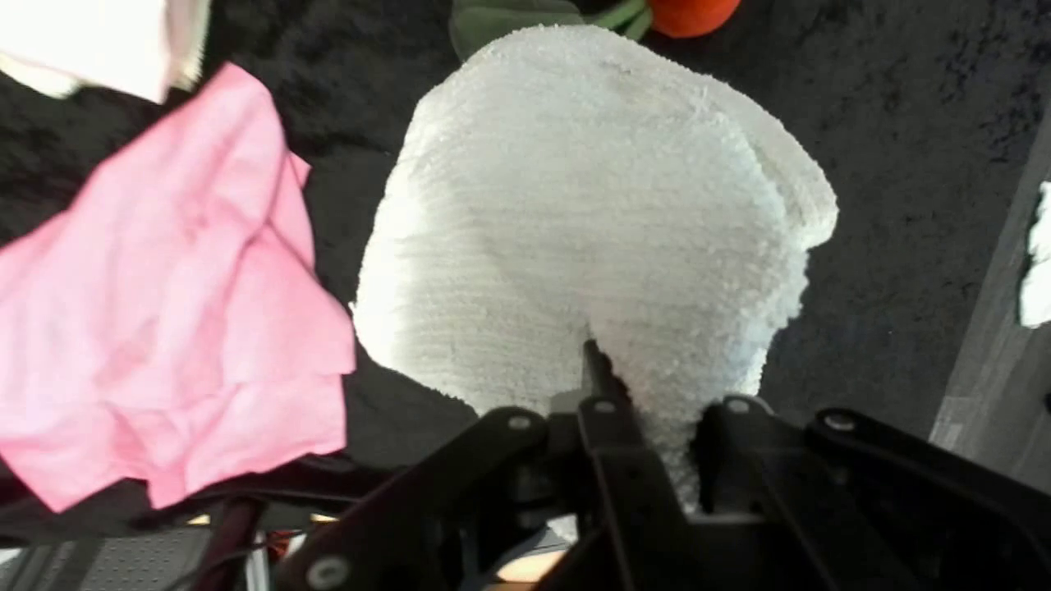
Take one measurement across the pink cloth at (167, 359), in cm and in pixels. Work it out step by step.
Physical size ≈ 23.2 cm
Edges: (113, 155), (202, 488)
Size in the image = sqrt((202 - 113)^2 + (488 - 155)^2) = 345 px
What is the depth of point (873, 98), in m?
0.45
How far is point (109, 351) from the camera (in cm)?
39.7
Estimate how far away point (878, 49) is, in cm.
43.6
